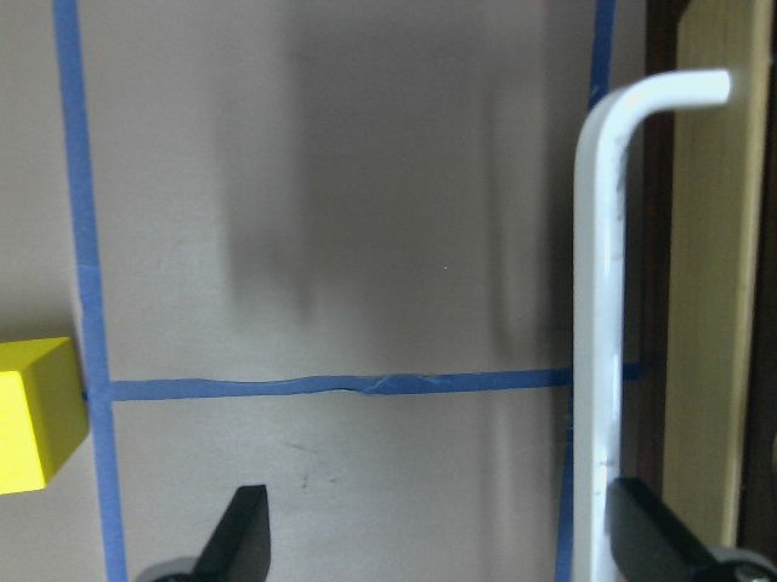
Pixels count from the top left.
[request] If a caption for this image read 'the yellow block at (44, 424) is on the left, the whitish handle is on the right', would the caption contain an error?
[reply] no
[request] In a top-to-bottom list of what's in the photo, would the whitish handle be placed after the yellow block at (44, 424)?
[reply] no
[request] With fake shallow focus locked on the nearest part of the scene, which of the yellow block at (44, 424) or the whitish handle would look crisper?
[reply] the whitish handle
[request] Reading this photo left to right like a line of text, which comes first, the whitish handle or the yellow block at (44, 424)?
[reply] the yellow block
[request] Would the lens need a shorter focus distance for the whitish handle than for the yellow block at (44, 424)?
[reply] yes
